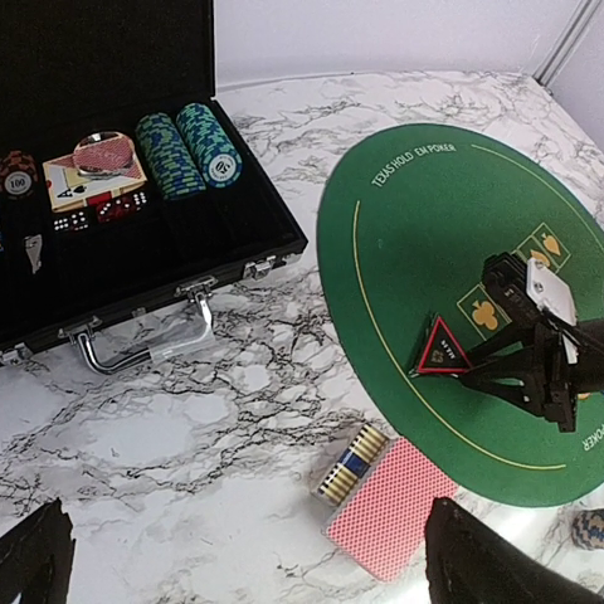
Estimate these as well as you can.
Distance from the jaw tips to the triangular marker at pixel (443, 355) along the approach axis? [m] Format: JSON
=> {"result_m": 0.231}
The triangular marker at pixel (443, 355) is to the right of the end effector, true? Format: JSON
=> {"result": true}
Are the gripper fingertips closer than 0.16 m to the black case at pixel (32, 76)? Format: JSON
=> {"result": false}
